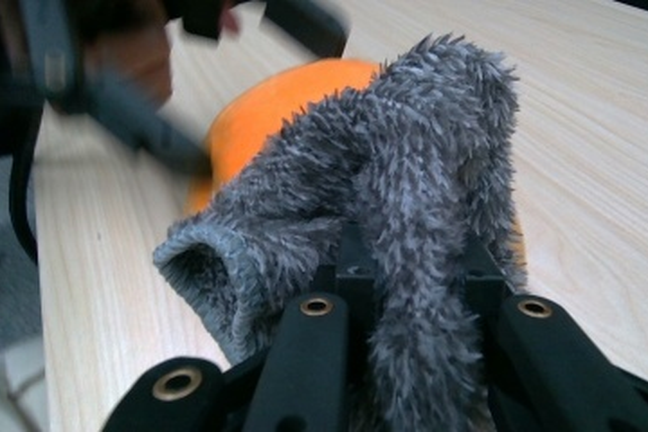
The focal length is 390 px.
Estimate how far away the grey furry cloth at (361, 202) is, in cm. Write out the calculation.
Physical span ≈ 6.5 cm
Opposite edges: (295, 117), (480, 354)
Span in pixels = √((480 − 295)² + (354 − 117)²) = 301 px
Distance from the camera = focal length × physical span / span in pixels = 390 × 6.5 / 301 = 8.4 cm
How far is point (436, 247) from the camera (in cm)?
7.6
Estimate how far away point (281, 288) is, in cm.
8.7
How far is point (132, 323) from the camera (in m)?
0.191
